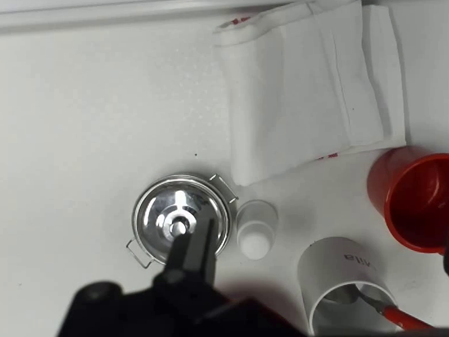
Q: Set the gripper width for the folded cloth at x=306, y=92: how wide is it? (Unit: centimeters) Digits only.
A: 17.0
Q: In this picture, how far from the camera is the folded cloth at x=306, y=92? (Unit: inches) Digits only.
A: 15.6
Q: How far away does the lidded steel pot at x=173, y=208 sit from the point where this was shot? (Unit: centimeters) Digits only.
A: 41.7
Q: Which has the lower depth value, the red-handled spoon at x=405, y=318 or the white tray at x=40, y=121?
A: red-handled spoon
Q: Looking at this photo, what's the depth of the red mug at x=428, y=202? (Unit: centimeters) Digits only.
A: 44.5
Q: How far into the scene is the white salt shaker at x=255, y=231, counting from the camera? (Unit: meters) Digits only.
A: 0.396
